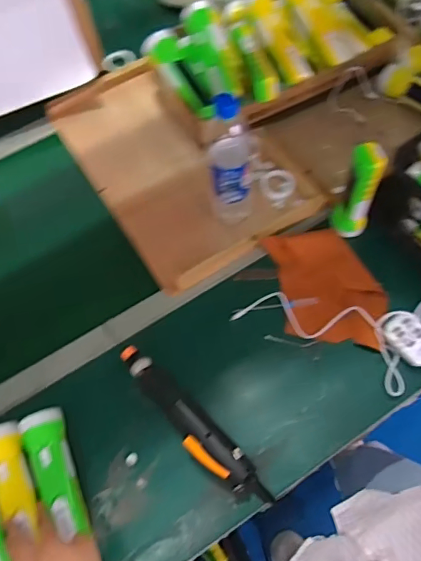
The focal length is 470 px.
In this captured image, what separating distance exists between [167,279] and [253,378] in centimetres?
20.2

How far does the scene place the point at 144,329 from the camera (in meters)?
0.683

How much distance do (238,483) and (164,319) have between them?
0.245m

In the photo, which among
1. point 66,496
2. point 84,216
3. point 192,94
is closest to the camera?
point 66,496

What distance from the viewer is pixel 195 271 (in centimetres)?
72.9

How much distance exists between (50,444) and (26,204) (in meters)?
0.541

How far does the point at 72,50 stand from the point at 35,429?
64.7 centimetres

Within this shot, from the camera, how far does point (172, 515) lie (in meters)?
0.602

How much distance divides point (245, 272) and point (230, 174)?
0.157 m

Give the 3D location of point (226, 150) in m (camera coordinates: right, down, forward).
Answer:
(0.022, -0.179, 0.657)

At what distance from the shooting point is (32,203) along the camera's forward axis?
97.9cm

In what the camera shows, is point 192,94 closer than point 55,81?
Yes

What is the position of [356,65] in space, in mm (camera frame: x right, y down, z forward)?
(262, -383, 846)

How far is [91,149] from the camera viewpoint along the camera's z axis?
0.864 metres

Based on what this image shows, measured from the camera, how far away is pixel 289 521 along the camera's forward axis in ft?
3.927

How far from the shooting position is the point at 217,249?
2.485ft

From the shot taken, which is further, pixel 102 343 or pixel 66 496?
pixel 102 343

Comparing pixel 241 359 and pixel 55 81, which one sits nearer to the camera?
pixel 241 359

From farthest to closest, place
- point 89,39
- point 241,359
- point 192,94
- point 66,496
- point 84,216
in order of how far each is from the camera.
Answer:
point 84,216, point 89,39, point 192,94, point 241,359, point 66,496

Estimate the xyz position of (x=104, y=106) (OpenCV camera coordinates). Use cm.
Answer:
(-20.0, -32.9, 91.6)

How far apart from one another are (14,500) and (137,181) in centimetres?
52.0

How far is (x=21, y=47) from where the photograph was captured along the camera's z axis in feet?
2.740

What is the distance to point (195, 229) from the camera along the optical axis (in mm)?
777
